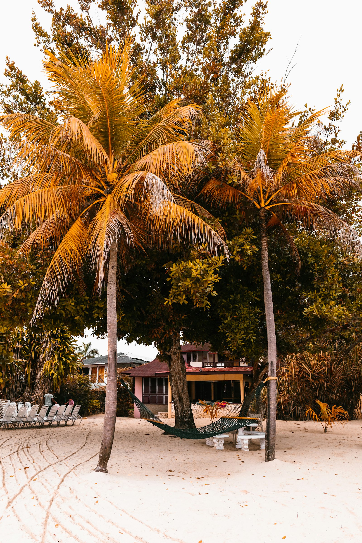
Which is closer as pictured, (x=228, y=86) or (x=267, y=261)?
(x=267, y=261)

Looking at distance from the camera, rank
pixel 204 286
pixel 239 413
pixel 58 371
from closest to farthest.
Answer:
1. pixel 204 286
2. pixel 239 413
3. pixel 58 371

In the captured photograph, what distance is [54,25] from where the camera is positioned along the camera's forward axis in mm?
11352

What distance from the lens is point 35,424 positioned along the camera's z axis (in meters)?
14.4

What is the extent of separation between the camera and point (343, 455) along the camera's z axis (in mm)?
8297

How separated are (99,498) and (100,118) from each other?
6.00 m

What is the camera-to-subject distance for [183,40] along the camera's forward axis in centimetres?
1155

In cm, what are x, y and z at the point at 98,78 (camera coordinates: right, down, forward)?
(-141, -328, 679)

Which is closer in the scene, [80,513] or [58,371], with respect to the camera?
[80,513]

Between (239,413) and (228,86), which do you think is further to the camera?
(228,86)

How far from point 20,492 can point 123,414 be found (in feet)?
52.2

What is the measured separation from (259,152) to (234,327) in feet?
12.0

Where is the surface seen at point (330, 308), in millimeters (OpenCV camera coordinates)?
(3085, 757, 8211)

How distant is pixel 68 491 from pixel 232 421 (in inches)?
158

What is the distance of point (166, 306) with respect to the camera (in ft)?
30.4

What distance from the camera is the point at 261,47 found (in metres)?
11.1

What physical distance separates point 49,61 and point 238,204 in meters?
4.53

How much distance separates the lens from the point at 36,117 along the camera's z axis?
724 centimetres

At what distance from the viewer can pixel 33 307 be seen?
8359 millimetres

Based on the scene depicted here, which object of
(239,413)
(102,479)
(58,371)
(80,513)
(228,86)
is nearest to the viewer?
(80,513)

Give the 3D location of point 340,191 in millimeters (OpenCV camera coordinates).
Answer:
(3515, -1754, 8773)

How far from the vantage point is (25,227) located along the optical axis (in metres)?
9.07

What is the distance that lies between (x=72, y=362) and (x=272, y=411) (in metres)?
10.5
